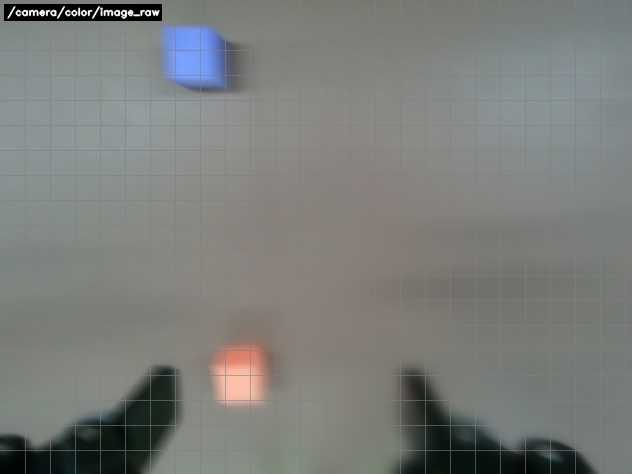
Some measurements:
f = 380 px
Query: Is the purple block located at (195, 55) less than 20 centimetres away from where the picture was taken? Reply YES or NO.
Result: NO
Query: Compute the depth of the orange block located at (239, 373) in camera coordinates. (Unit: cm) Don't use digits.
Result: Fifty-six centimetres
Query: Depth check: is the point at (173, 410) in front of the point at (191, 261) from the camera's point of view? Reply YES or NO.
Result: YES
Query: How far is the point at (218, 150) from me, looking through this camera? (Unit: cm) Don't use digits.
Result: Fifty-four centimetres
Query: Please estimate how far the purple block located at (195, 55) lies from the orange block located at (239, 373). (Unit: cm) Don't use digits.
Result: Forty-three centimetres
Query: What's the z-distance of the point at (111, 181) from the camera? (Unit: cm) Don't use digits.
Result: Fifty-five centimetres
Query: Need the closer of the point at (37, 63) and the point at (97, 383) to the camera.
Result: The point at (37, 63)
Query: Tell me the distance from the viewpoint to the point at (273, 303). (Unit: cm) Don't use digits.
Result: Sixty centimetres
